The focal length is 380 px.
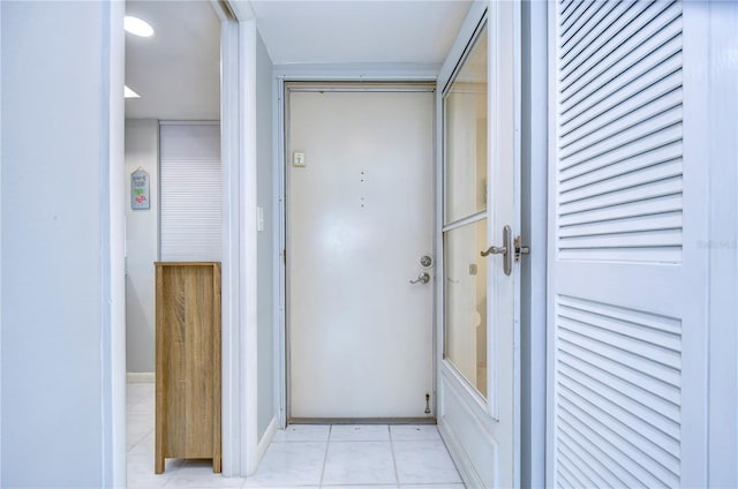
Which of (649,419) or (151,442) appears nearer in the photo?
(649,419)

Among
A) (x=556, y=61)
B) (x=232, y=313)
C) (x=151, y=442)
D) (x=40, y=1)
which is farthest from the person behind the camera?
(x=151, y=442)

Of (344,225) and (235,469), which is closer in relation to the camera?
(235,469)

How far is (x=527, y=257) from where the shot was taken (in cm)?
119

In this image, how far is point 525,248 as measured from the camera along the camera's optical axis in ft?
3.81

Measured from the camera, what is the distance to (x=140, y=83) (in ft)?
8.50

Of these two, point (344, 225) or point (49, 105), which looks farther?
point (344, 225)

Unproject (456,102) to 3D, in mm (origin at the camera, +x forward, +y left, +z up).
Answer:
(1991, -460, 753)

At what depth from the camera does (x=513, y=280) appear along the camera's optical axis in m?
1.15

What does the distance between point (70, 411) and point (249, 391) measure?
1144mm

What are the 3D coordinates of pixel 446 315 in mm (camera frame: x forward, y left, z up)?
(2203, -456, -415)

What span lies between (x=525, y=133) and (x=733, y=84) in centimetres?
63

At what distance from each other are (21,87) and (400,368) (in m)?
2.20

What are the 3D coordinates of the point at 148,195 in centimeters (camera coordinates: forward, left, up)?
(320, 187, 42)

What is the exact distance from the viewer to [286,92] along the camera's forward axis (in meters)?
2.39

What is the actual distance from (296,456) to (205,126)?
268cm

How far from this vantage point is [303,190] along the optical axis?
2.41 metres

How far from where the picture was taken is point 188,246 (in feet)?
10.5

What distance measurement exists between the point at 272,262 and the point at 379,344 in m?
0.85

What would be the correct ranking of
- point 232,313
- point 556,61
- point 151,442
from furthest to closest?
point 151,442 → point 232,313 → point 556,61

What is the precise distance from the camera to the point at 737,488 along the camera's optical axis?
1.89 feet

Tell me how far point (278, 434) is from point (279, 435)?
0.7 inches

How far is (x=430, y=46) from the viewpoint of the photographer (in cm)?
216
